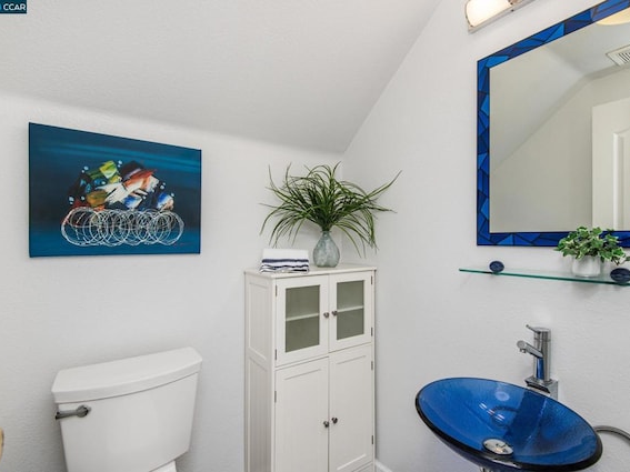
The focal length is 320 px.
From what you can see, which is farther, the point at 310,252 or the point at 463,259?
the point at 310,252

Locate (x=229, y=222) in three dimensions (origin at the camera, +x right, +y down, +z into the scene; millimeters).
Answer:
(-443, -69, 1678)

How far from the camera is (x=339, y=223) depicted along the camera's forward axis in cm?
186

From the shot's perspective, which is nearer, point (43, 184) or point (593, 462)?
point (593, 462)

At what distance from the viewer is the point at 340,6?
131cm

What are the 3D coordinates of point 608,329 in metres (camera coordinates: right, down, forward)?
(0.91, 0.29, 0.95)

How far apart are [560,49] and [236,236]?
1.55 meters

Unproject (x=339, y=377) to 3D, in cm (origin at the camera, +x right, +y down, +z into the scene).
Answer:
(13, 72, 162)

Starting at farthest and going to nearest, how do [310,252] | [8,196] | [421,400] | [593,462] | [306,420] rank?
[310,252] > [306,420] > [8,196] > [421,400] > [593,462]

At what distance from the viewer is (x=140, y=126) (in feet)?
4.78

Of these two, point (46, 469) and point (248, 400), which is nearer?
point (46, 469)

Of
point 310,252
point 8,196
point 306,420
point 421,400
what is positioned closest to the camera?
point 421,400

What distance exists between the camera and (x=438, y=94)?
4.74 feet

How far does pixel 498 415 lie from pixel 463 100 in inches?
48.2

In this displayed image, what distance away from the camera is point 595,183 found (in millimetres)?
977

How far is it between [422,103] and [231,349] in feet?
5.10

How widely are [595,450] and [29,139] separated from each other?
2007mm

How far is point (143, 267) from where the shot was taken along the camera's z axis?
1.45 metres

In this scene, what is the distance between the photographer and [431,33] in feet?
4.83

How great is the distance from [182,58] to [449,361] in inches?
67.3

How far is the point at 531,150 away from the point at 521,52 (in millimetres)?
376

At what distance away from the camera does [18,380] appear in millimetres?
1233

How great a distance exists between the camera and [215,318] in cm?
162
